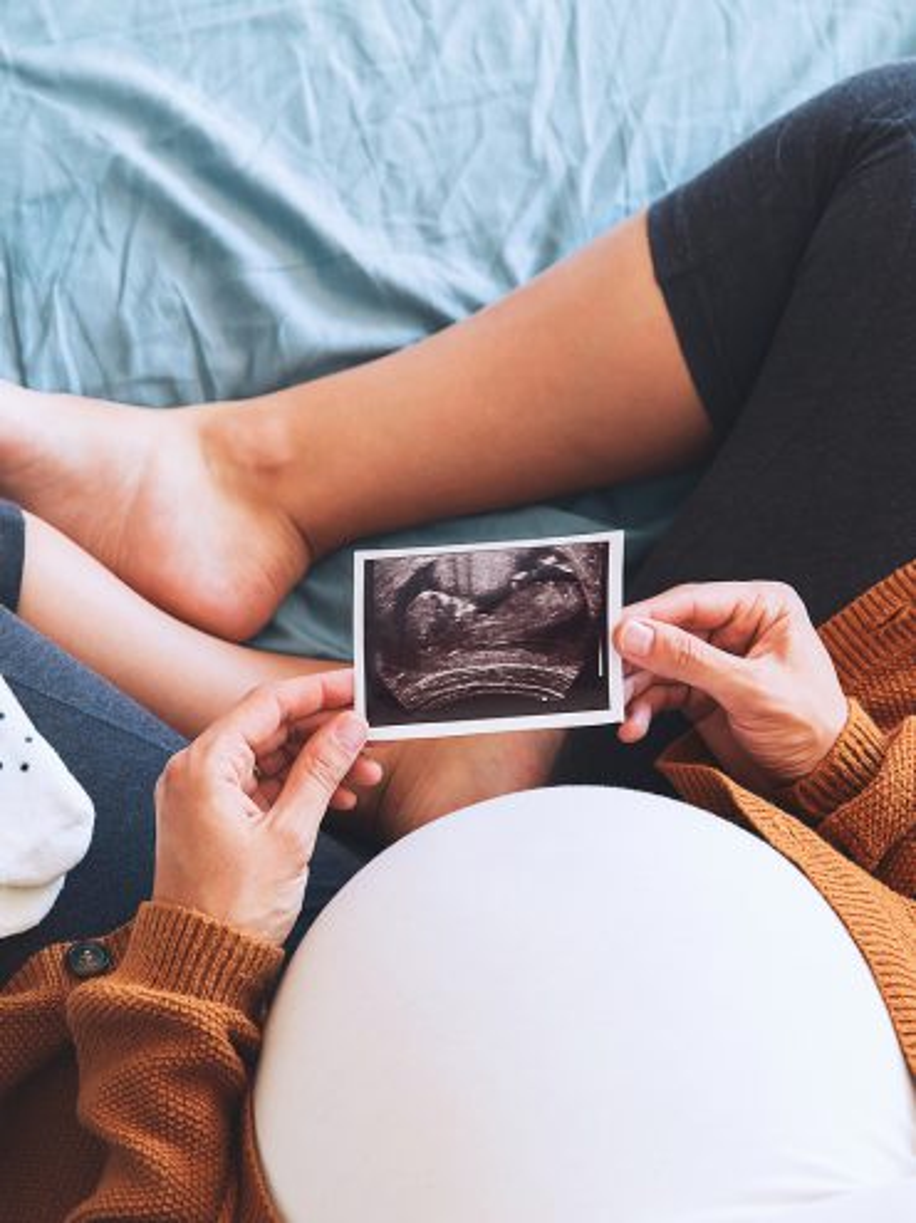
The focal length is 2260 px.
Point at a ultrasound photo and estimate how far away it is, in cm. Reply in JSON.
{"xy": [488, 637], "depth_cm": 92.4}
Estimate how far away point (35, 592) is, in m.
0.993
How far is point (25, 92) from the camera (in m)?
1.161
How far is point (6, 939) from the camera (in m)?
0.904
